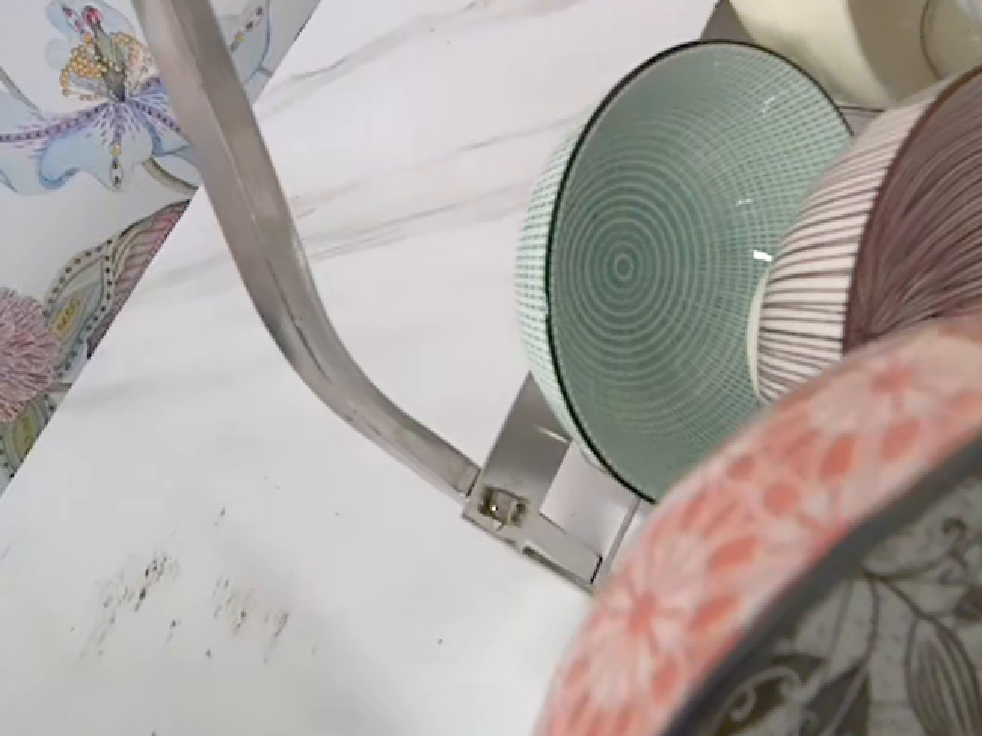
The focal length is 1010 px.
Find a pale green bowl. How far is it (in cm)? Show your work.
Position in the image: (667, 198)
Edges: (593, 456), (732, 42)
Size in the image = √((732 - 593)² + (456 - 42)²) = 437 px
Actual size ≈ 10.3 cm
Distance from the camera = focal length · actual size / size in the image = 1010 · 10.3 / 437 = 23.8 cm
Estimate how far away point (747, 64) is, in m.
0.26
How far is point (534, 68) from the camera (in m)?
0.50
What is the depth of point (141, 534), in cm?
49.1
